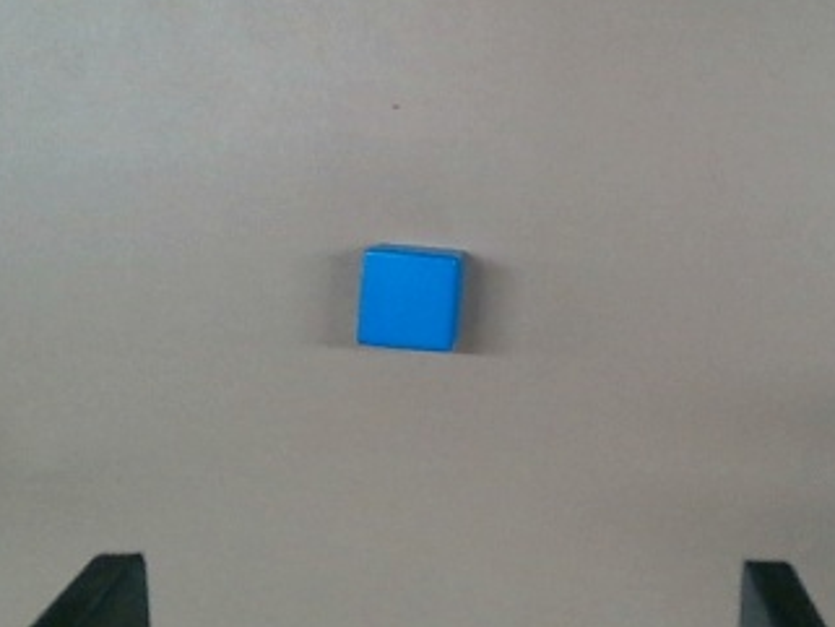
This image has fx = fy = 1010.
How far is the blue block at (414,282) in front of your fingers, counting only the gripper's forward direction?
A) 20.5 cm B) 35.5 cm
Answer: B) 35.5 cm
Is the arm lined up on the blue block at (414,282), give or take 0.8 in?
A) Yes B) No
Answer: B) No
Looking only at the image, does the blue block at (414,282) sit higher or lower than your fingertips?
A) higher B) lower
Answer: A) higher
